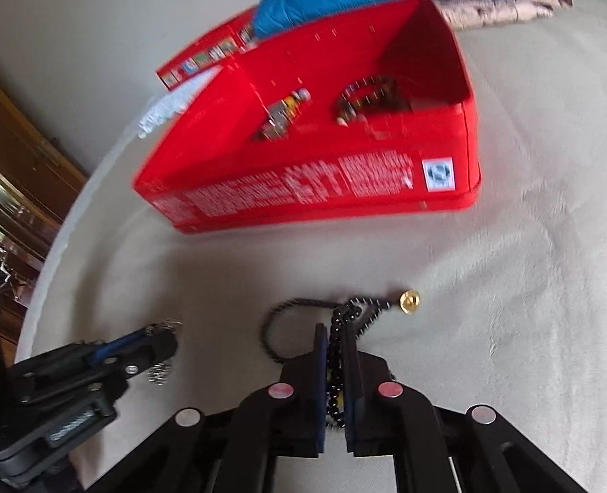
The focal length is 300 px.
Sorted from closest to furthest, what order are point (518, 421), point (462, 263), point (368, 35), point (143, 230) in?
point (518, 421)
point (462, 263)
point (368, 35)
point (143, 230)

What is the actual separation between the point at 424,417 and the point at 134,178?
1.653 feet

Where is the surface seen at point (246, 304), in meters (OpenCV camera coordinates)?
(-0.036, 0.036, 0.185)

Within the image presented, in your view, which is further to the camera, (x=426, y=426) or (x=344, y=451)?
(x=344, y=451)

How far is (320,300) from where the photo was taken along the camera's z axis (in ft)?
0.53

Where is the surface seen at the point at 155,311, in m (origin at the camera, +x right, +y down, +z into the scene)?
(-0.124, 0.053, 0.225)

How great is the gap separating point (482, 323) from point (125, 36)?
110.5 centimetres

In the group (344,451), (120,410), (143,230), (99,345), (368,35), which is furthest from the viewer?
(143,230)

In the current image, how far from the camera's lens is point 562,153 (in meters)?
0.13

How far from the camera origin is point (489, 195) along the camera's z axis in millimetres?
147

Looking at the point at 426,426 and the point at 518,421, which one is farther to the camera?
the point at 518,421

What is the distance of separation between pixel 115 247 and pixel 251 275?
245mm

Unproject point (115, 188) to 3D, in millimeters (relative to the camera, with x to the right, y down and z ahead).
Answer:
(-342, -104, 461)

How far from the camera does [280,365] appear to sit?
0.501 ft

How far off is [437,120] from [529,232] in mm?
79

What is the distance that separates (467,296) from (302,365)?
87 mm

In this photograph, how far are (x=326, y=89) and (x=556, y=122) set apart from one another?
0.23 metres

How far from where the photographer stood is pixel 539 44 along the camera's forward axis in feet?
0.65

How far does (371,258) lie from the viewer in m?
0.16

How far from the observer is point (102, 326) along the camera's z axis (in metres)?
0.26

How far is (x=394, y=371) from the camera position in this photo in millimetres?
125

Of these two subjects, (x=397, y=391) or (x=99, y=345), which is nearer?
(x=397, y=391)

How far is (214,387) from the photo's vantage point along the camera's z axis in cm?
16.3
